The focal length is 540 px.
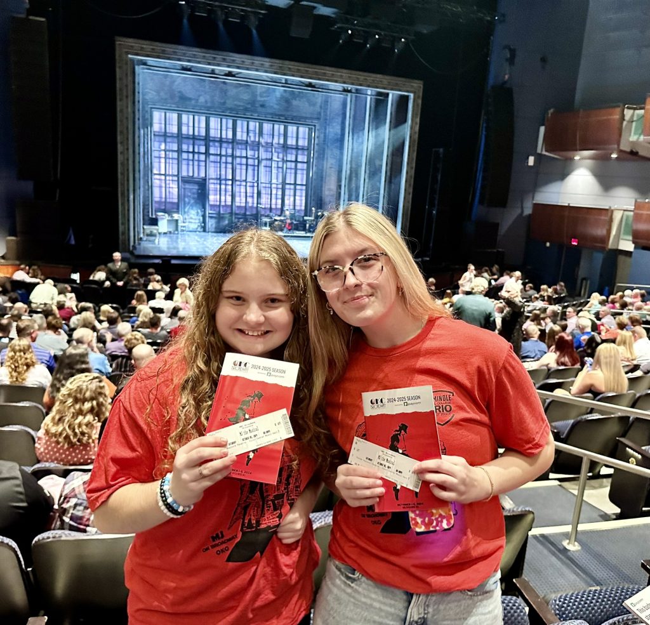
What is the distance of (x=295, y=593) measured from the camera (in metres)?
1.45

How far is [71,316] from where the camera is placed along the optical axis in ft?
28.6

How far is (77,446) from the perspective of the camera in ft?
9.92

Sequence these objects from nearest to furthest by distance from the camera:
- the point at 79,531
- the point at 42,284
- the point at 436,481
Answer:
the point at 436,481
the point at 79,531
the point at 42,284

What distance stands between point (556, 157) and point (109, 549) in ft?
59.9

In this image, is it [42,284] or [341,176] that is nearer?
[42,284]

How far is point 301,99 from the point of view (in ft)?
57.1

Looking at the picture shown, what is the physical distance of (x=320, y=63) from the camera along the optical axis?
13883 millimetres

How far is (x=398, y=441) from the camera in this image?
1.32 m

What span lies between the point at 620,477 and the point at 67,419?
3.41 metres

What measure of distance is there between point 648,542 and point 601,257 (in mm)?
15561

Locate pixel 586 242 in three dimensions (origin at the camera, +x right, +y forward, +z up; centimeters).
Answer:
(768, 1591, 207)

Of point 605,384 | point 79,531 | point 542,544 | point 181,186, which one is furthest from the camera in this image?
point 181,186

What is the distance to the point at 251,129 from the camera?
730 inches

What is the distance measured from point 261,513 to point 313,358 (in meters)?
0.42

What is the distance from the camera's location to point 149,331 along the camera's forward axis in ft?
24.0

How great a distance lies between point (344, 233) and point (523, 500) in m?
2.72

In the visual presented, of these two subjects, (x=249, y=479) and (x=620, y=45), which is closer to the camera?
(x=249, y=479)

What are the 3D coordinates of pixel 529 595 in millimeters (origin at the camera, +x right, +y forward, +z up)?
(693, 1837, -961)

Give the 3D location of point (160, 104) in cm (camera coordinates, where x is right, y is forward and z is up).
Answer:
(-499, 1638, 630)

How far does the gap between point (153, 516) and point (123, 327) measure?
6159mm

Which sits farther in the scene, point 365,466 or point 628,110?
point 628,110

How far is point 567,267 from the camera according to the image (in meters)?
17.3
